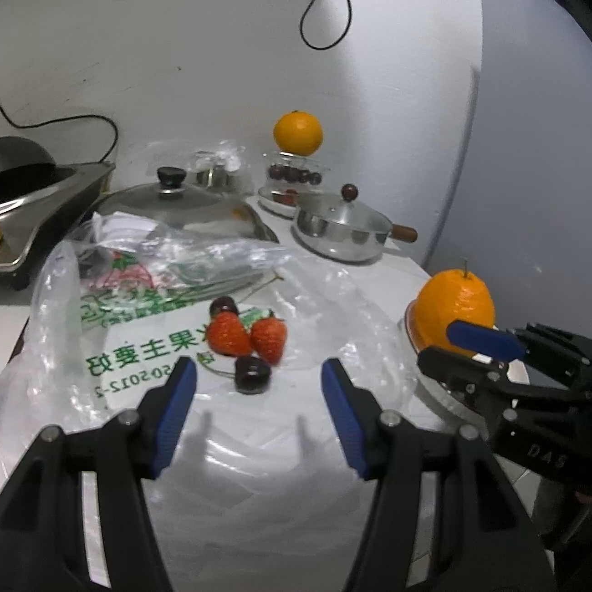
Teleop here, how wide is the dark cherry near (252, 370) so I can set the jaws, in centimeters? The dark cherry near (252, 370): about 2.6 centimeters.
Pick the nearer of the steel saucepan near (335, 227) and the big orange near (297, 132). It looks like the steel saucepan is nearer.
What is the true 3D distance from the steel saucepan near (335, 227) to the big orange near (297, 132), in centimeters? About 21.1 centimeters.
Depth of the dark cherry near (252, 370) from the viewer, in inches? That's 7.6 inches.
